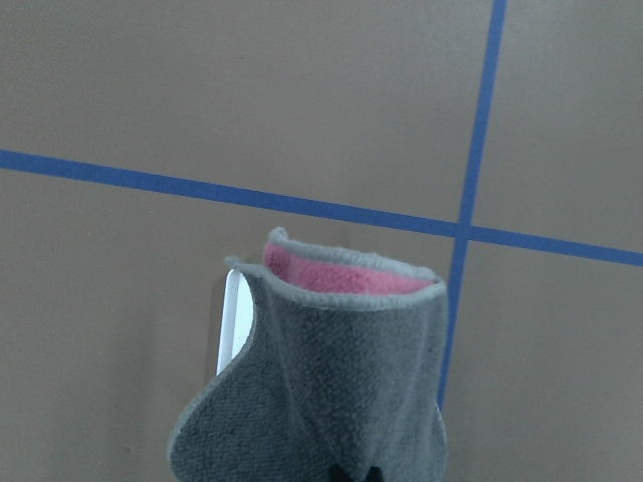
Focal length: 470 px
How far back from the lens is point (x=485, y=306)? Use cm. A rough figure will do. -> 33 cm
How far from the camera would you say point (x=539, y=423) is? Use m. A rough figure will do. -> 0.35 m
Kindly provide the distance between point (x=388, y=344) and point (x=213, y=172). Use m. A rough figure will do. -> 0.19 m
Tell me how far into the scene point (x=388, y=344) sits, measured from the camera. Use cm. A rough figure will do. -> 13 cm
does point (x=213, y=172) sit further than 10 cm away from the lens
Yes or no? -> yes
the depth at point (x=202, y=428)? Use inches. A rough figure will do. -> 6 in
